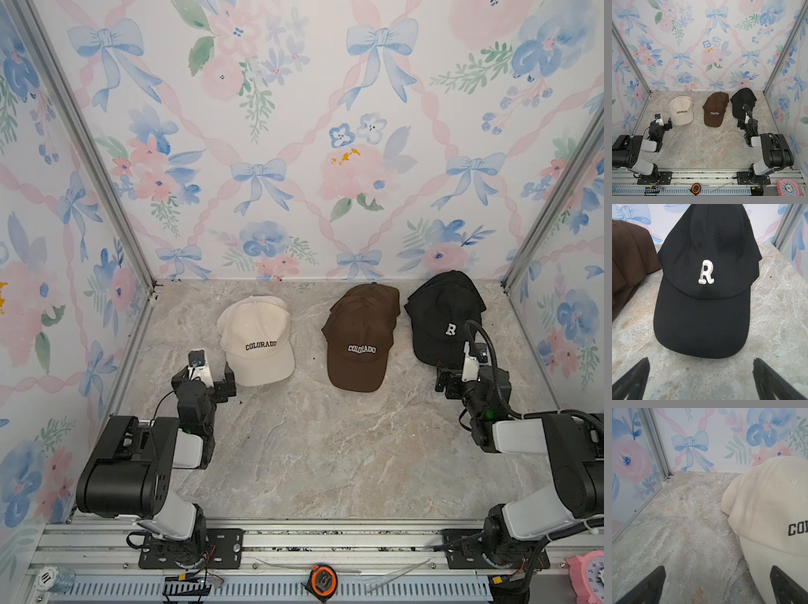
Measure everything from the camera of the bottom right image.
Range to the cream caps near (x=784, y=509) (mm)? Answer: approximately 138 mm
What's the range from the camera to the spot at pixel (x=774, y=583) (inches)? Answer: approximately 3.3 in
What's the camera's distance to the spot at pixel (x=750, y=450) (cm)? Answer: approximately 39.5 cm
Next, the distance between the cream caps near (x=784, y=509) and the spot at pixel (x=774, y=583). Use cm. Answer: approximately 8.9 cm
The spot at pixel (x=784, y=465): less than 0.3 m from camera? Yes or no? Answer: yes
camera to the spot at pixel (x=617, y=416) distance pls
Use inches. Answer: approximately 12.3 in
